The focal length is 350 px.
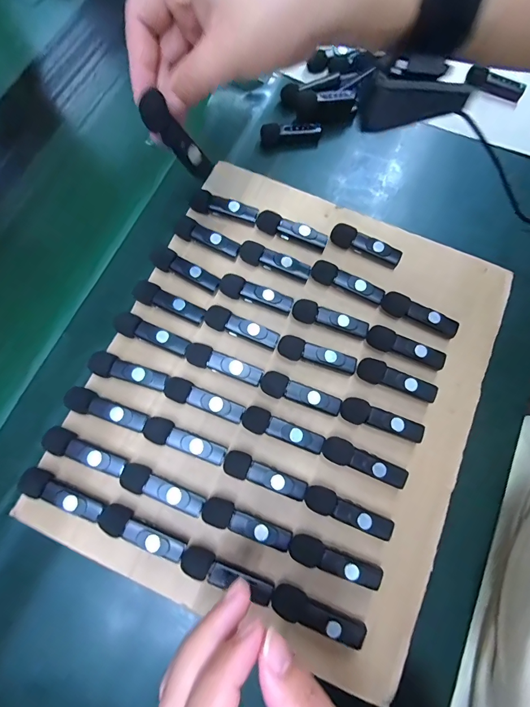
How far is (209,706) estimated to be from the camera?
5.00 inches

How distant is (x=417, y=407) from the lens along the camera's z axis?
0.287 metres

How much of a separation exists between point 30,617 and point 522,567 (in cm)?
37.4

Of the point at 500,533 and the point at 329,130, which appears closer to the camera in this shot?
the point at 500,533

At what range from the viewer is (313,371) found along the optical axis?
297 millimetres

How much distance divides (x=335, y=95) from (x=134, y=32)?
24.5 centimetres

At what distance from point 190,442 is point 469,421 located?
221 millimetres

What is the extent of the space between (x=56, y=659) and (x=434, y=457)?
0.331 m

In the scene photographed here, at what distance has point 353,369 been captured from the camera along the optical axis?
0.943ft

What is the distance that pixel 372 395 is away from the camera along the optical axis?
28.9 centimetres

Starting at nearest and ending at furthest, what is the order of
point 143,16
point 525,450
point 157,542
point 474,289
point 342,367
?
point 143,16
point 157,542
point 342,367
point 474,289
point 525,450

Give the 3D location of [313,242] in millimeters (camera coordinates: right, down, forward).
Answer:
(43, -99, 313)

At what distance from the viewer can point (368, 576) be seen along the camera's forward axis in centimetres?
24.7

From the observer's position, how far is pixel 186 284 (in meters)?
0.313

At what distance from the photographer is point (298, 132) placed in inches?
14.75

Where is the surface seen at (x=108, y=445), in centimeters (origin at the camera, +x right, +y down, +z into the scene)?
(-12.2, 7.1, 27.4)

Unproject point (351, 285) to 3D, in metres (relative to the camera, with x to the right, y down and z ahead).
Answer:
(0.074, -0.057, 0.300)

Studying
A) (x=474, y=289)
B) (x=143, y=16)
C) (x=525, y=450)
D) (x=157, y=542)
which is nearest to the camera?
(x=143, y=16)

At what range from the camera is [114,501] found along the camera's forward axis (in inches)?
10.33

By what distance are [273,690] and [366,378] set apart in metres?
0.202

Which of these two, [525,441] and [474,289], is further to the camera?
[525,441]

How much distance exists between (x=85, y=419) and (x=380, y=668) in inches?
10.85

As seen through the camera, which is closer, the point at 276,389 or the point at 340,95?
the point at 276,389
